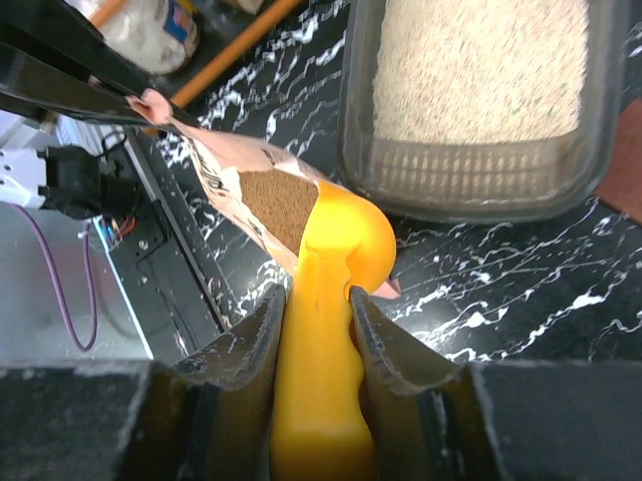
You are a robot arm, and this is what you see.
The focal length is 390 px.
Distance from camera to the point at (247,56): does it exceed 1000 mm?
no
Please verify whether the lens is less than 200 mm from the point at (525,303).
no
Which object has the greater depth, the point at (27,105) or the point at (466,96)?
the point at (466,96)
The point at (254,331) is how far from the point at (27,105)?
214 mm
